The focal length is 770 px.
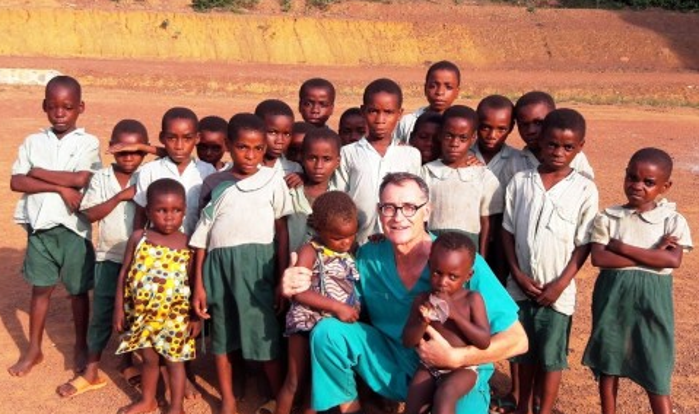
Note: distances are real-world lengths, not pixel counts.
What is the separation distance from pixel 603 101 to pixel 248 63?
440 inches

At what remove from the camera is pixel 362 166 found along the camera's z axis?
434cm

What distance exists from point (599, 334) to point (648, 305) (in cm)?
29

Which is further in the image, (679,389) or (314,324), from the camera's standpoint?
(679,389)

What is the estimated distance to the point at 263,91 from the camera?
19628mm

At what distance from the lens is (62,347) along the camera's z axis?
5.14 m

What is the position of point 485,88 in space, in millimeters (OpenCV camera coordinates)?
(3545, -3105, 20170)

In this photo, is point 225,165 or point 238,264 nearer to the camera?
point 238,264

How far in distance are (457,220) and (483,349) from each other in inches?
36.7

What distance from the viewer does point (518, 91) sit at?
66.0 feet

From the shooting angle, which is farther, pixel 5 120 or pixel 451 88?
pixel 5 120

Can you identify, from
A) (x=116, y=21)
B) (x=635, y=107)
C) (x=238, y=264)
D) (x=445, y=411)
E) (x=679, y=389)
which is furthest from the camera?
(x=116, y=21)

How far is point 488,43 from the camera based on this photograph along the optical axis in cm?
2675

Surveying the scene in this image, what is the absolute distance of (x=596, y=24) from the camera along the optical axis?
27.5 meters

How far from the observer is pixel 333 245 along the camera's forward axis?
3.85 metres

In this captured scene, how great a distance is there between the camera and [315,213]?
3.81 metres

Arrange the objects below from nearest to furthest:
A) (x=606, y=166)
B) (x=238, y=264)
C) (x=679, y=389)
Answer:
(x=238, y=264) → (x=679, y=389) → (x=606, y=166)

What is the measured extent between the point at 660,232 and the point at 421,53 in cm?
2319

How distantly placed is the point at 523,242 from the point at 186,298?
1.82m

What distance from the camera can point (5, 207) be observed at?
27.9ft

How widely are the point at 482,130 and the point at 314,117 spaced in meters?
1.16

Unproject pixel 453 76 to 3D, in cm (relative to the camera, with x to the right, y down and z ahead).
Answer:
(65, -82, 484)

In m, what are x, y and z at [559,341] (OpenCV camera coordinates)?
(1.11, 0.71, 4.05)
